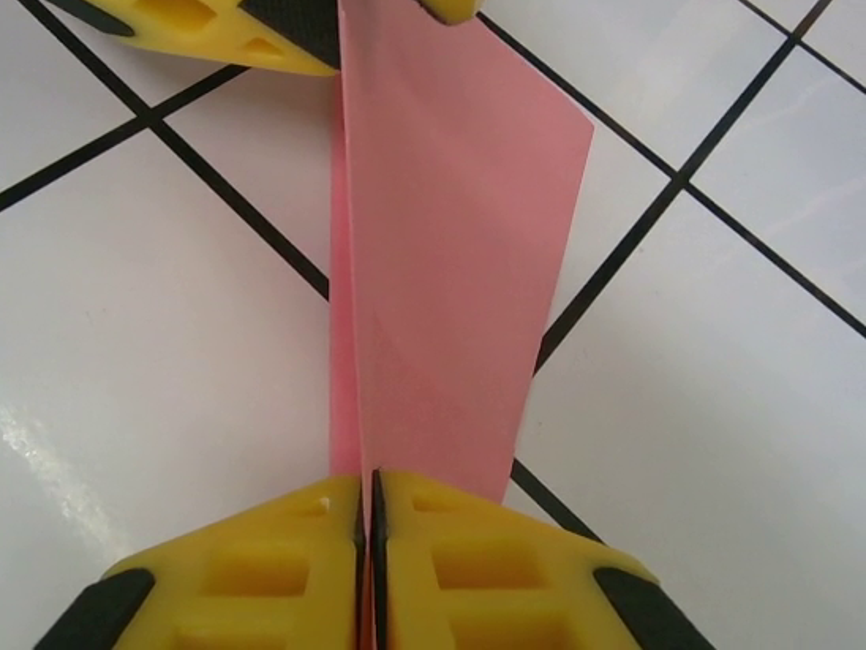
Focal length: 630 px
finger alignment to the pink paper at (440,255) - right: 15 mm / up: 15 mm
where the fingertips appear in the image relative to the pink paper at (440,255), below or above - below
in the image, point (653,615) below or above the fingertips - below
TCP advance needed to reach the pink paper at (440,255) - 58 mm
